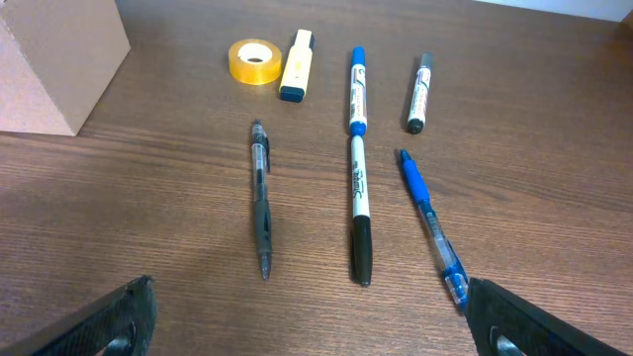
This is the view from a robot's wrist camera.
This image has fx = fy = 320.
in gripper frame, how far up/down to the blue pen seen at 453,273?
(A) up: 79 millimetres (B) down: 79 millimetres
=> (B)
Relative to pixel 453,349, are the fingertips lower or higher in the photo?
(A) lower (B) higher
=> (B)
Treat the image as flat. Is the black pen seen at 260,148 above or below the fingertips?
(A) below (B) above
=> (B)
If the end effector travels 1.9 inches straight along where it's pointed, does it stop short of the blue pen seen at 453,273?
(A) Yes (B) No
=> (A)
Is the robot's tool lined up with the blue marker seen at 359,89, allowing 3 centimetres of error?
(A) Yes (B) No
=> (B)
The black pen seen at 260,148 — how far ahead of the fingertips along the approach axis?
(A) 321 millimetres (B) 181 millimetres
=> (B)
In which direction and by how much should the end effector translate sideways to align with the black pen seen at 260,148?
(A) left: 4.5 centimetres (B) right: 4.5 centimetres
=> (A)
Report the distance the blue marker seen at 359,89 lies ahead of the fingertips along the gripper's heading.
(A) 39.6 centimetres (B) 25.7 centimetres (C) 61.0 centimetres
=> (B)
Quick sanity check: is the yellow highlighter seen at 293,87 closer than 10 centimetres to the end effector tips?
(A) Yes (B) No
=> (B)
